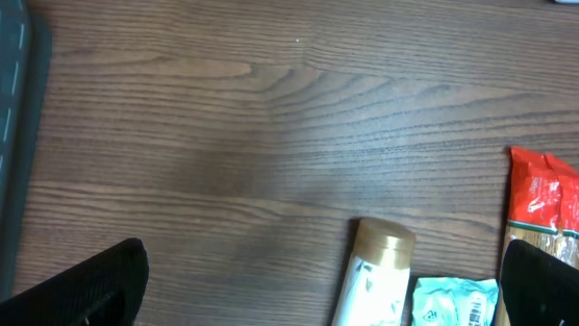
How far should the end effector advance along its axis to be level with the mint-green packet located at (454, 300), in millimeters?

Approximately 124 millimeters.

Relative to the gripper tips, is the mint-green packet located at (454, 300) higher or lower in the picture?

The mint-green packet located at (454, 300) is lower in the picture.

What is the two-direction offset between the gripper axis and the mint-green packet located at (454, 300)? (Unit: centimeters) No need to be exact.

It's 11 centimeters to the right and 17 centimeters down.

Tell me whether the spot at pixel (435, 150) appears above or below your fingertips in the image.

In the image, the spot at pixel (435, 150) is above the fingertips.

